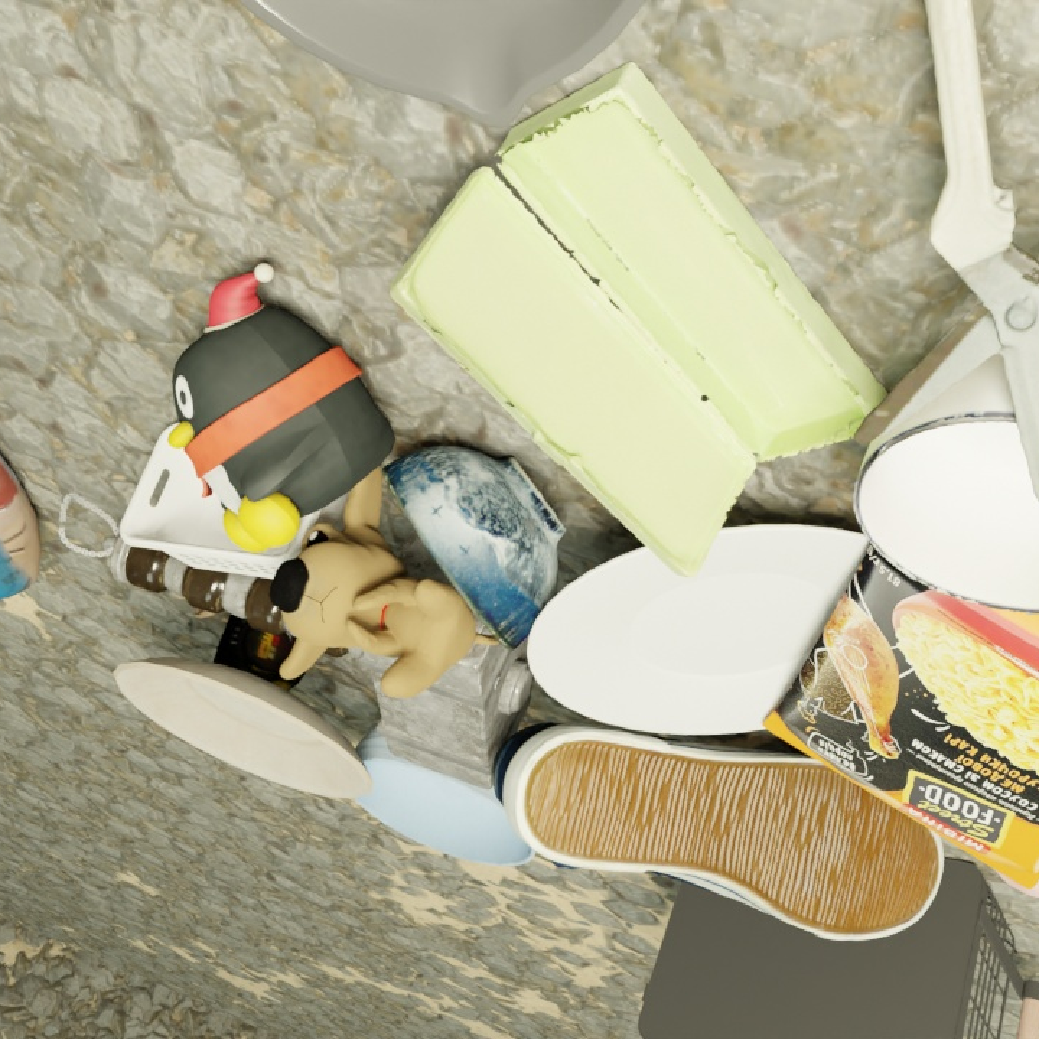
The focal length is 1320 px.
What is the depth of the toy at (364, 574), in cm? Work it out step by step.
Edge pixels: (349, 492), (459, 661)
True span ≈ 10.4 cm
Apparent span = √((459 − 349)² + (661 − 492)²) = 202 px
Distance from the camera = focal length × true span / apparent span = 1320 × 10.4 / 202 = 68.0 cm
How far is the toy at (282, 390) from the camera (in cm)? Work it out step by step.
Edge pixels: (219, 282), (378, 468)
True span ≈ 12.0 cm
Apparent span = √((378 − 219)² + (468 − 282)²) = 245 px
Distance from the camera = focal length × true span / apparent span = 1320 × 12.0 / 245 = 64.7 cm
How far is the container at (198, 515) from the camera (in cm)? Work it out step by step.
Edge pixels: (145, 463), (295, 556)
True span ≈ 10.1 cm
Apparent span = √((295 − 145)² + (556 − 463)²) = 176 px
Distance from the camera = focal length × true span / apparent span = 1320 × 10.1 / 176 = 75.8 cm
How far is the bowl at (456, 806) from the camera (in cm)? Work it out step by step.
Edge pixels: (366, 770), (532, 852)
True span ≈ 13.4 cm
Apparent span = √((532 − 366)² + (852 − 770)²) = 185 px
Distance from the camera = focal length × true span / apparent span = 1320 × 13.4 / 185 = 95.6 cm
